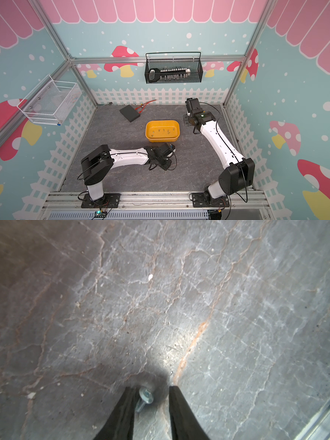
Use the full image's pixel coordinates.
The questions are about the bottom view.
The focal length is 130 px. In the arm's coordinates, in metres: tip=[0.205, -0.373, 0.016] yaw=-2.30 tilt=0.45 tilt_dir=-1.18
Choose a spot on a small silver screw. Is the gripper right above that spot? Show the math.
Small silver screw: at (144, 396)
Where the gripper would land: (150, 394)
Offset right in the picture ≈ -0.004 m
Offset up in the picture ≈ -0.001 m
Picture right, in the arm's axes = (cos(yaw), sin(yaw)) = (cos(-2.30), sin(-2.30)) = (-0.666, -0.746)
Picture up, in the arm's axes = (-sin(yaw), cos(yaw)) = (0.746, -0.666)
Move = offset right × picture right + offset up × picture up = -0.004 × (-0.666, -0.746) + (-0.001) × (0.746, -0.666) = (0.002, 0.004) m
Goal = tip + move = (0.205, -0.373) + (0.002, 0.004) = (0.207, -0.369) m
Length of the move = √(0.002² + 0.004²) = 0.004 m
Lined up (within 0.02 m)? 0.004 < 0.02, so yes
